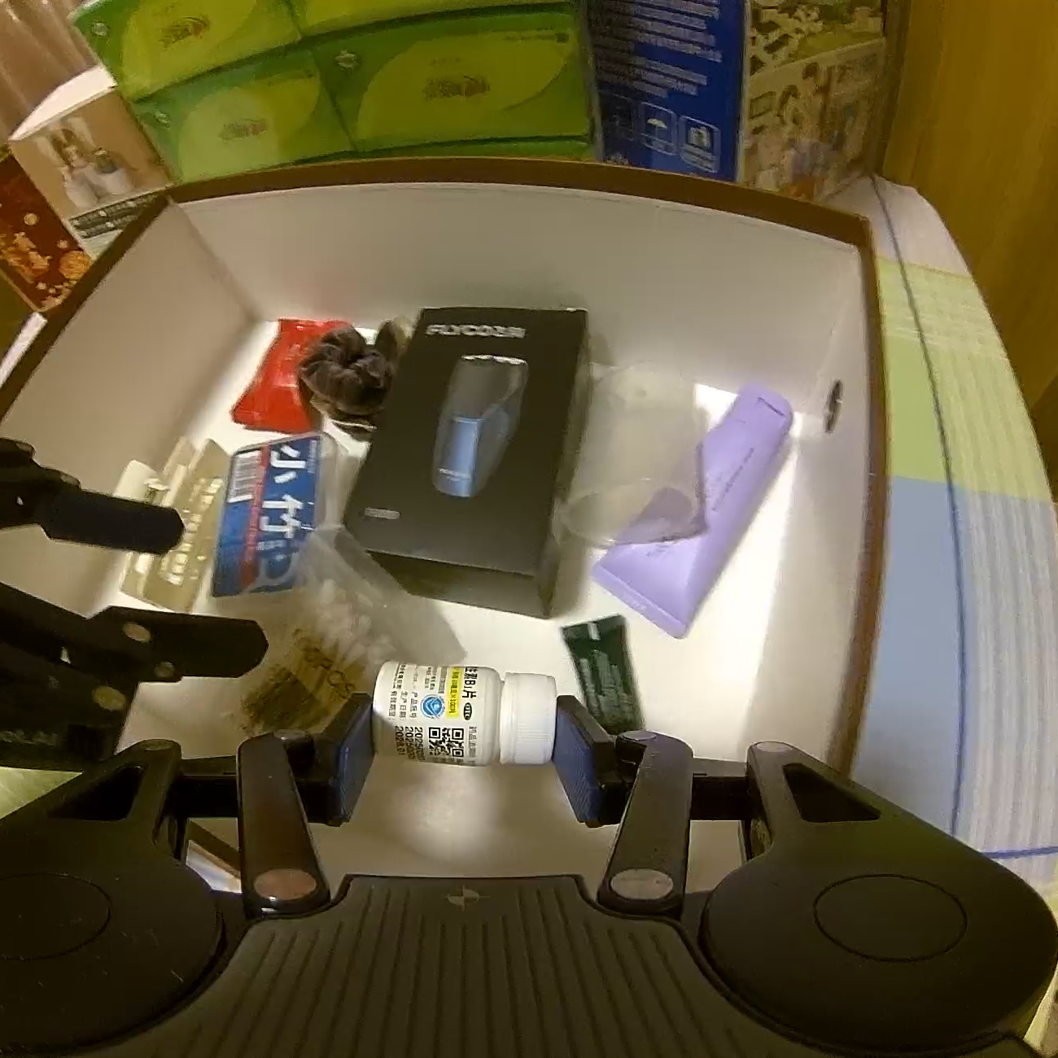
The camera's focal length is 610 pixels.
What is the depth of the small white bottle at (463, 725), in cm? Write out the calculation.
Actual span ≈ 2.1 cm
Edges: (461, 764), (467, 666)
Span in pixels = √((467 - 461)² + (764 - 666)²) = 98 px
Depth = focal length · actual span / span in pixels = 610 · 2.1 / 98 = 13.1 cm
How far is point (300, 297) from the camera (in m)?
0.312
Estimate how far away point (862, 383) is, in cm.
14.4
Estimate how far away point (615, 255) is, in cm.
21.3
